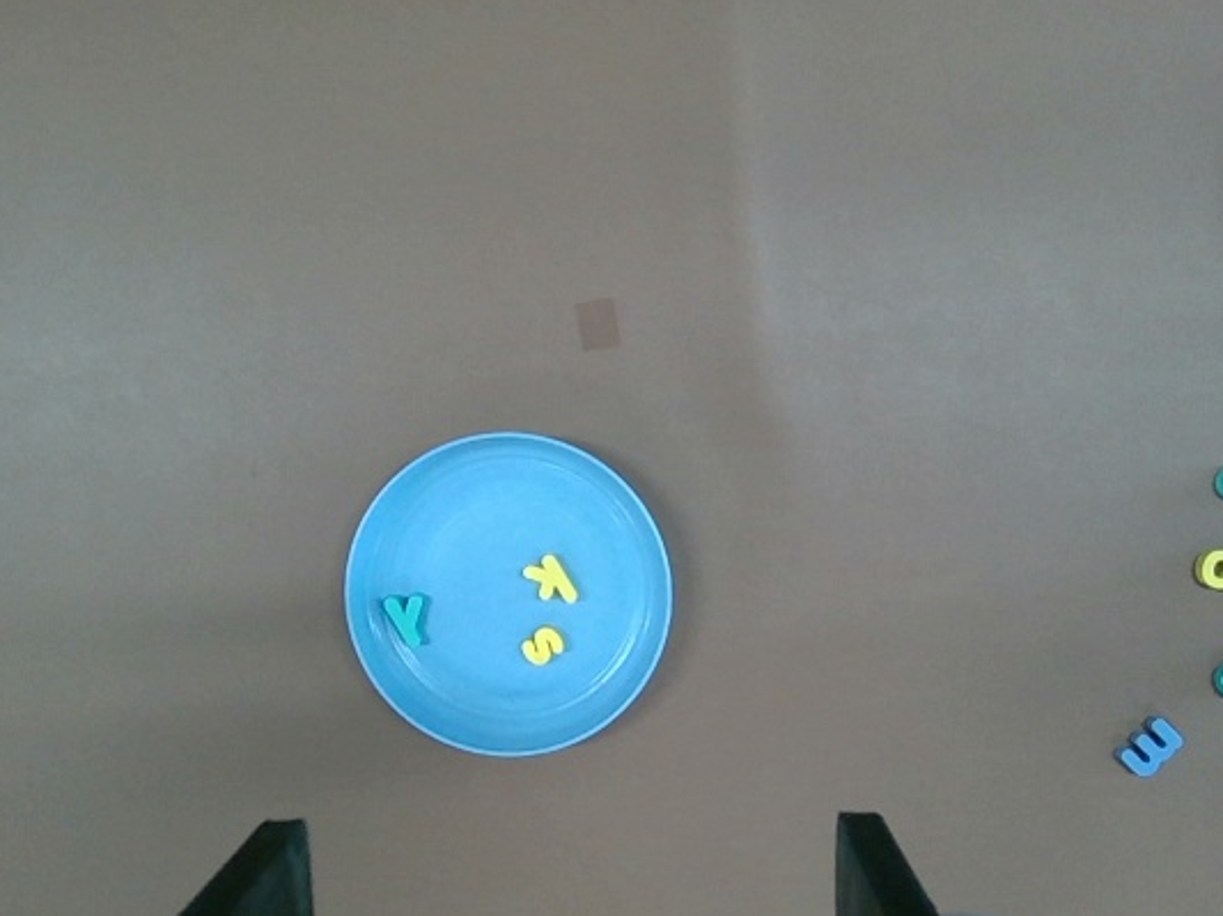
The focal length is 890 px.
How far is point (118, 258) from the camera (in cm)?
55.0
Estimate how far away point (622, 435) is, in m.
0.556
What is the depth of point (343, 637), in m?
0.564
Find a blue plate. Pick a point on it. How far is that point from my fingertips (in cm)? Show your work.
Where the fingertips would meet: at (578, 833), depth ~ 16.4 cm
Blue plate: at (460, 657), depth ~ 56.0 cm
Forward = object depth - fingertip depth = 56.0 - 16.4 = 39.6 cm
Right of the fingertips ~ -9.9 cm
Down from the fingertips ~ 3.9 cm
Straight-line distance = sqrt(forward**2 + right**2 + down**2) = sqrt(39.6**2 + (-9.9)**2 + 3.9**2) = 41.0 cm
